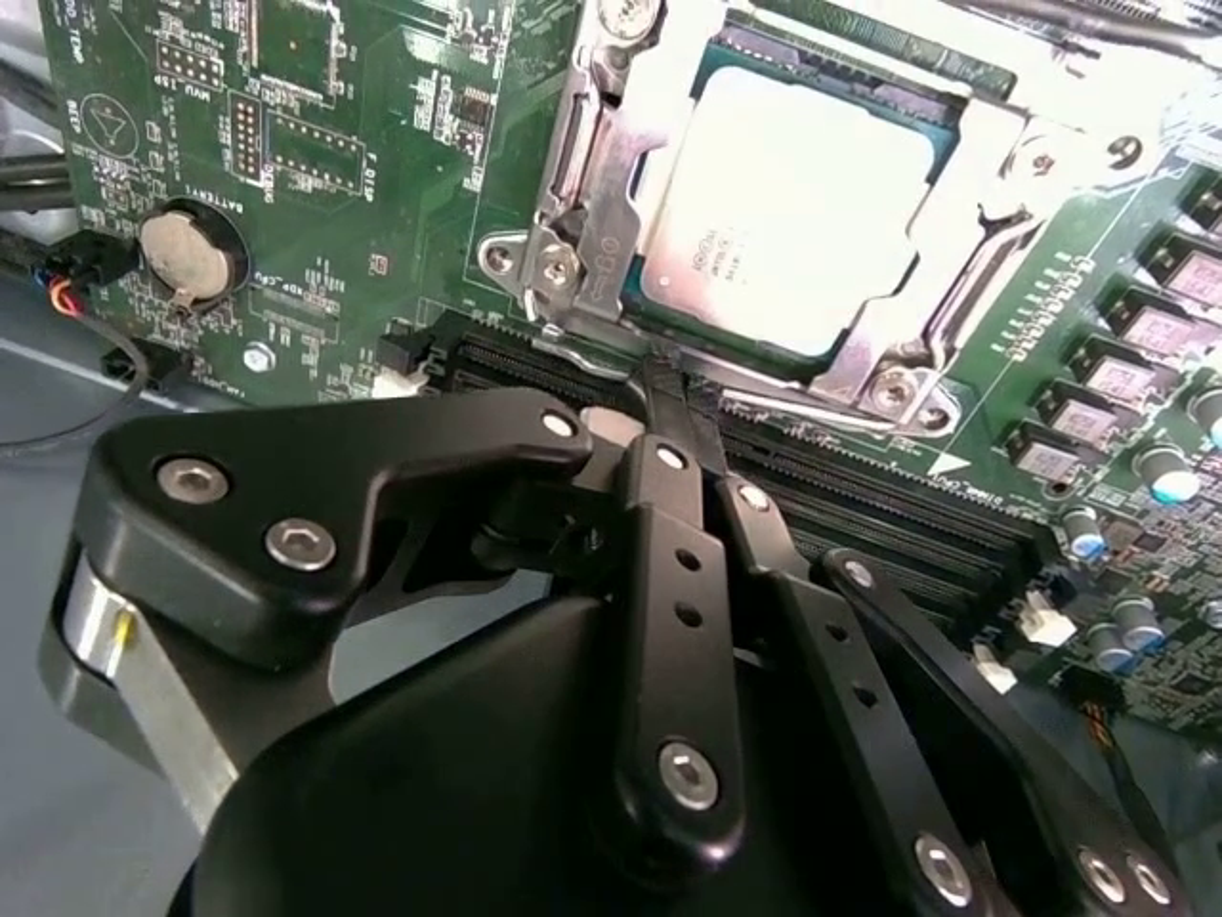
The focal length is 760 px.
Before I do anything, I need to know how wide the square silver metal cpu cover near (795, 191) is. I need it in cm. 4.4cm.
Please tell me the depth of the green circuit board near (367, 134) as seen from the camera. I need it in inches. 5.6in.
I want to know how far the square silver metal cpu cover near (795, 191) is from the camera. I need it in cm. 12.6cm.
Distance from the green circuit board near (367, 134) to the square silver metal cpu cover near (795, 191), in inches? 3.2in.
